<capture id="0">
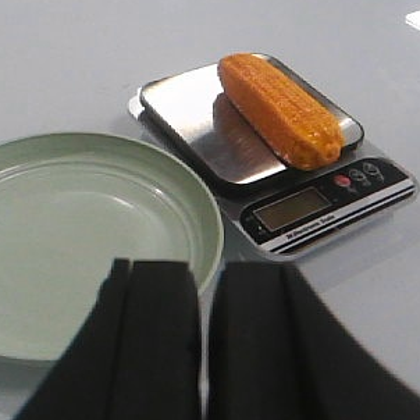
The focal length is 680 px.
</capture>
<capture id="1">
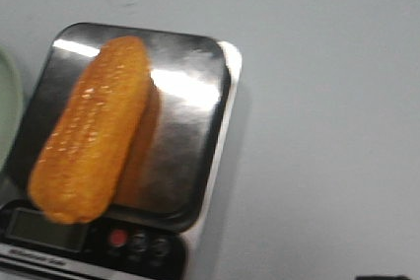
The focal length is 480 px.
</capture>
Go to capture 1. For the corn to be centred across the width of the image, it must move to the right.
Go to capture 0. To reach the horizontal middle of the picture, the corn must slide left.
